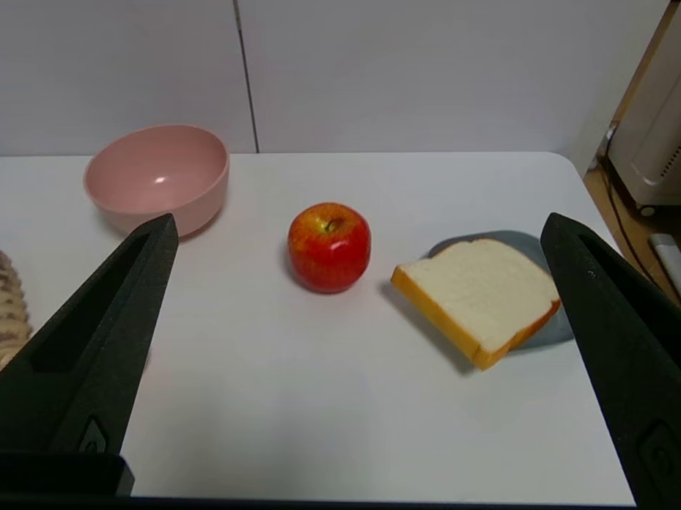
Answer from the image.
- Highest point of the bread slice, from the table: 54 mm
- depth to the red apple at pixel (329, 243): 415 mm
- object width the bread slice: 102 mm
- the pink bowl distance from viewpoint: 565 mm
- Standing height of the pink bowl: 67 mm
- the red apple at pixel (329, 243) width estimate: 73 mm
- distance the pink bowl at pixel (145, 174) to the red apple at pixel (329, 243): 275 mm
